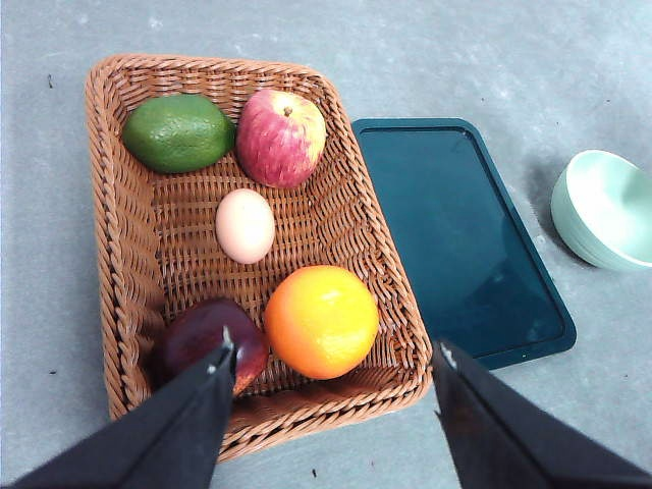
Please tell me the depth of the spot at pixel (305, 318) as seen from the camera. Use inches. Relative to the camera, the spot at pixel (305, 318) sits at a depth of 11.5 in.
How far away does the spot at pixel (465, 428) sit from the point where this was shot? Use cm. The depth of the spot at pixel (465, 428) is 10.2 cm.
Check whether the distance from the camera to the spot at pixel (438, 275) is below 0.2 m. nope
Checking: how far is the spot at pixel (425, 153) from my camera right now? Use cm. The spot at pixel (425, 153) sits 49.3 cm from the camera.
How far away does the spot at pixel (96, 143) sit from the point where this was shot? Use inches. The spot at pixel (96, 143) sits 12.3 in from the camera.
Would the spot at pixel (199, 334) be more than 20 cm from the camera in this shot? yep
